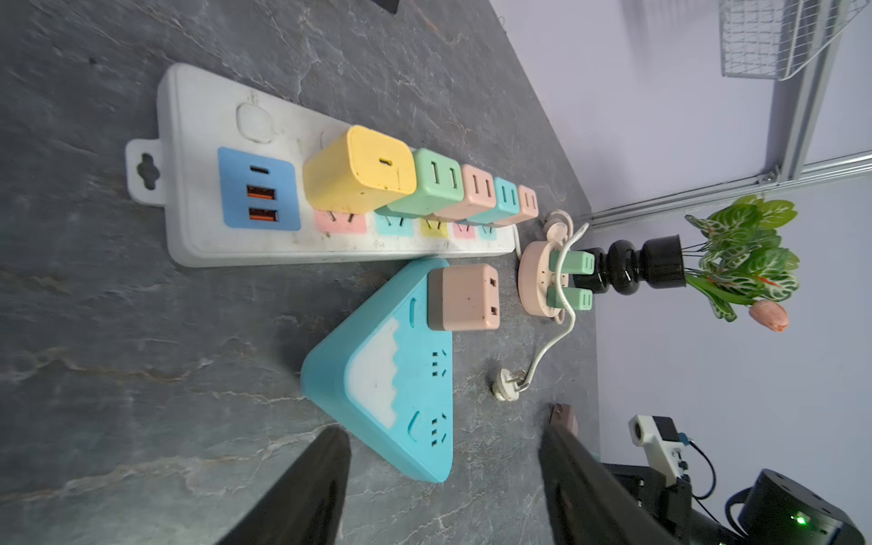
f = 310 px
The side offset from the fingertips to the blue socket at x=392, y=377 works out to 2.7 cm left.
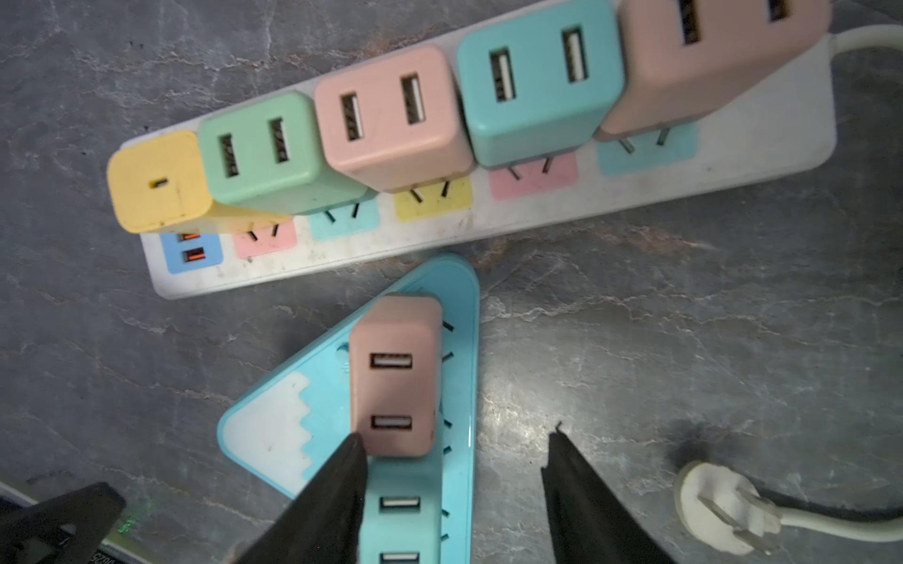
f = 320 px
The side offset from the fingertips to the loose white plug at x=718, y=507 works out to 11.1 cm right.
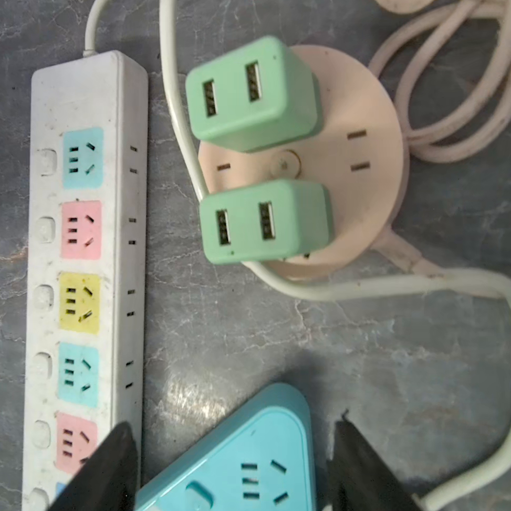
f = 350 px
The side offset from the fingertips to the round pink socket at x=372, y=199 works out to 6.0 cm right.
